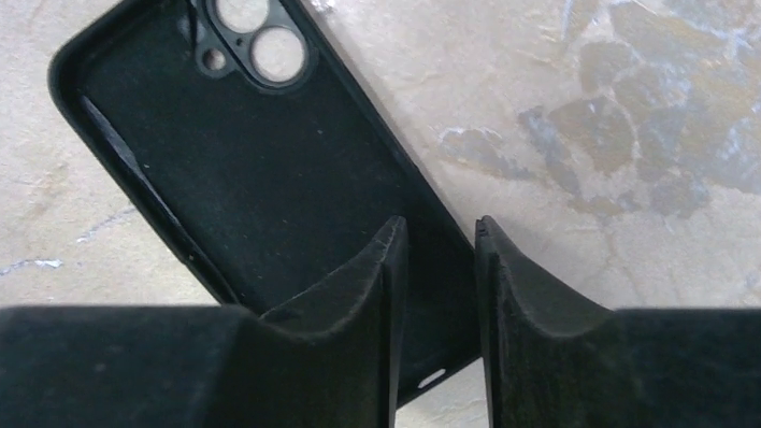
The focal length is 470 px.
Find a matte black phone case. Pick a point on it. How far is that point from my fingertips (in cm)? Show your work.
Where the fingertips would meet: pixel (441, 225), depth ≈ 15.0 cm
Matte black phone case: pixel (264, 174), depth ≈ 14.9 cm
Forward = object depth - fingertip depth = 14.9 - 15.0 = -0.1 cm
Right of the fingertips ≈ -5.6 cm
Down from the fingertips ≈ -1.6 cm
Distance = sqrt(forward^2 + right^2 + down^2) = sqrt((-0.1)^2 + (-5.6)^2 + (-1.6)^2) = 5.8 cm
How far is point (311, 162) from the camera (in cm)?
14.8
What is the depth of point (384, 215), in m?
0.15
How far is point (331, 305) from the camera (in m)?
0.08
